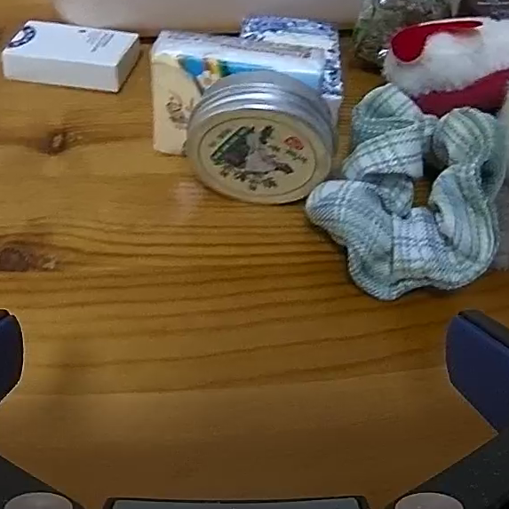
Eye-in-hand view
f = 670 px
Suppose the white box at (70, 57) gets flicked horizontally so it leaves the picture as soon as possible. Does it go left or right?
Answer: left
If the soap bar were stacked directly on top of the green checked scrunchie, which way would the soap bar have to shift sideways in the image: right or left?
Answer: right
